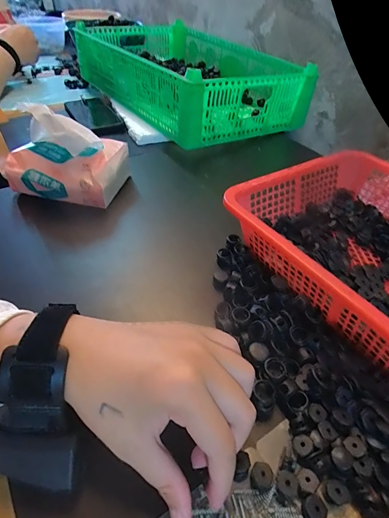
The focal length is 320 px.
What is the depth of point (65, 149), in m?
0.38
